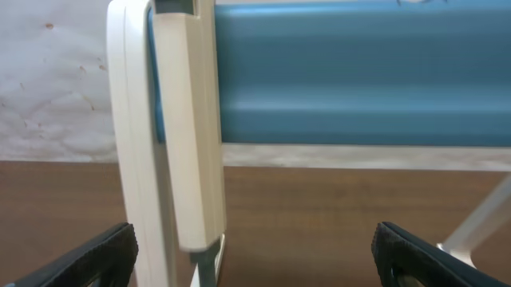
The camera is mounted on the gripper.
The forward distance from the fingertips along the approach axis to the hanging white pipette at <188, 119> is 1.5 in.
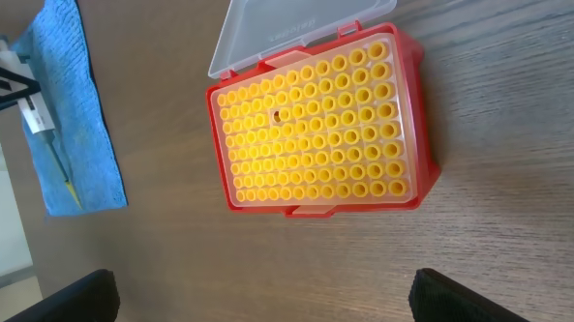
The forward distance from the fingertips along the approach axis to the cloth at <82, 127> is 13.7 in.
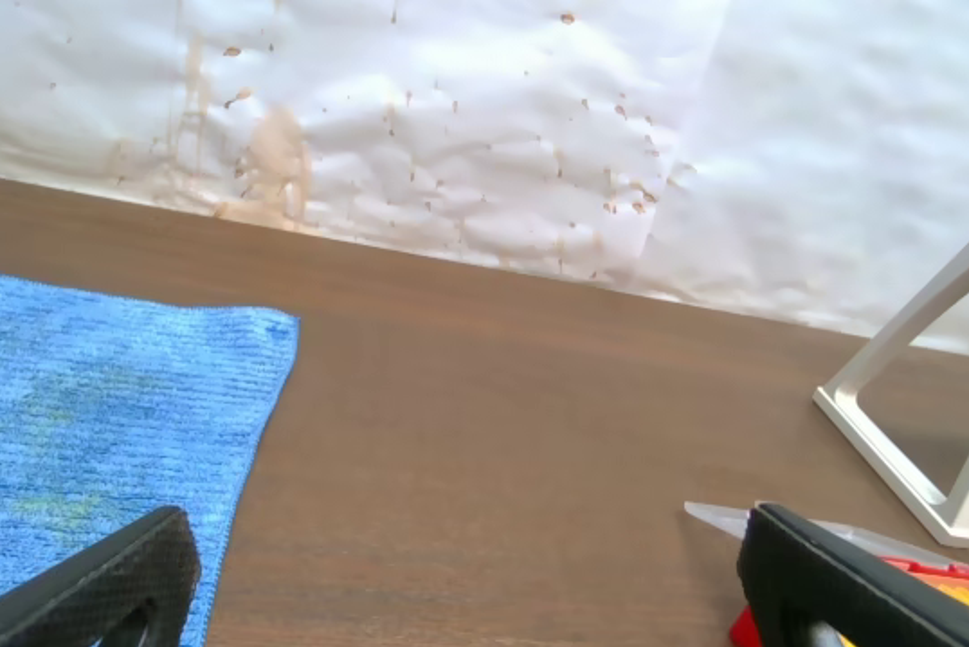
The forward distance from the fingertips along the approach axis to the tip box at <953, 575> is 5.5 in.
